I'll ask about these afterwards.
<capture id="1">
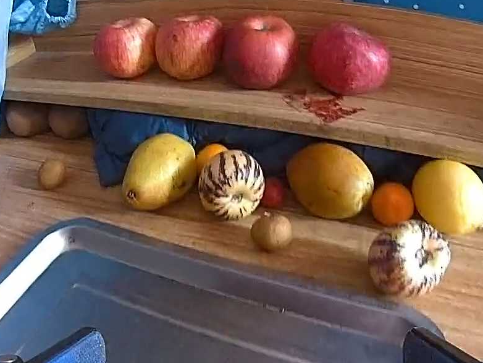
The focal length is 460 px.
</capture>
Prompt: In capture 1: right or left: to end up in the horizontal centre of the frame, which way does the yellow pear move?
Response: right

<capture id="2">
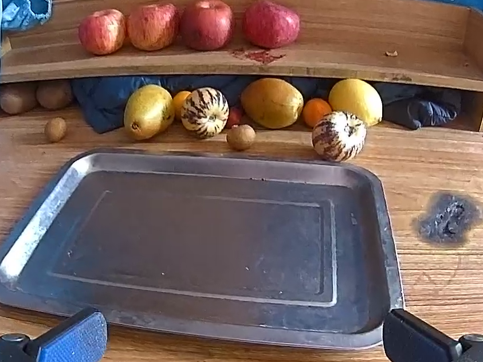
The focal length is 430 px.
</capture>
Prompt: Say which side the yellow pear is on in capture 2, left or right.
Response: left

